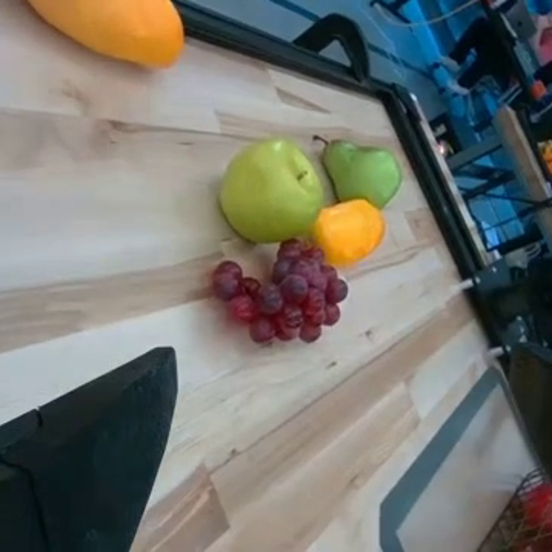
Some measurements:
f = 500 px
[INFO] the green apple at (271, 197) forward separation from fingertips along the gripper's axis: 258 millimeters
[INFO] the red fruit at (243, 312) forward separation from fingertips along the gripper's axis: 205 millimeters
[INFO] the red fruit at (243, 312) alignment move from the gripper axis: left: 47 millimeters and down: 76 millimeters
